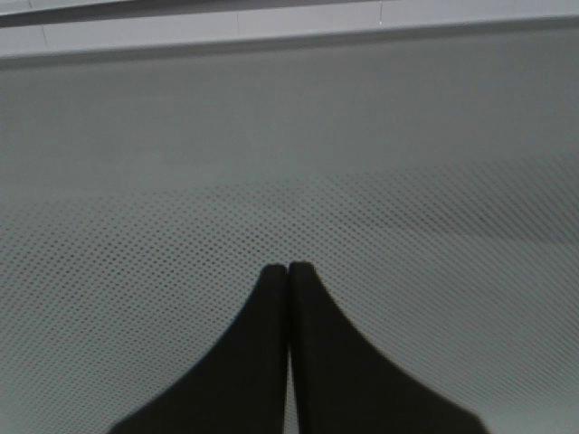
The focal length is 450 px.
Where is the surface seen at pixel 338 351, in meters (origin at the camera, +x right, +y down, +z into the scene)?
(0.009, 0.027, 0.077)

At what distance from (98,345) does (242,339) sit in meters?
0.249

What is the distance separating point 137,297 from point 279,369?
232 mm

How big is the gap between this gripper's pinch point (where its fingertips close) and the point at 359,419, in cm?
6.5

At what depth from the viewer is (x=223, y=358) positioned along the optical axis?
76 millimetres

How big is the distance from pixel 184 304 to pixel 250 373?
0.755 feet

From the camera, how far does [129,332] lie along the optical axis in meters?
0.291

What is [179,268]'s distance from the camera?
28.1 centimetres

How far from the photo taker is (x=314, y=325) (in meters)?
0.086

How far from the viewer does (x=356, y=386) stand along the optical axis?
6.6 centimetres

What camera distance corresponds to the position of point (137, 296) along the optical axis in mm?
283

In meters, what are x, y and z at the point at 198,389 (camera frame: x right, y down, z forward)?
(-0.013, 0.028, 0.067)

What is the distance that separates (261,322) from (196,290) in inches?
8.20

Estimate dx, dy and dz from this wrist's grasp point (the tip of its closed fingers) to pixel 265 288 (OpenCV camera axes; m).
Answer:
(-0.005, -0.011, -0.019)

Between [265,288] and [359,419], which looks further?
[265,288]

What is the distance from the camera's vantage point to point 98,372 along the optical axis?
0.299m

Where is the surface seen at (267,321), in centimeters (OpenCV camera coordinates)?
(-0.4, 2.5, 8.8)

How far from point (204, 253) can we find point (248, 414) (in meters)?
0.225

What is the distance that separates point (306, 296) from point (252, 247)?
7.27 inches

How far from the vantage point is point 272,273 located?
112 mm

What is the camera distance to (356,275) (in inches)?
11.59
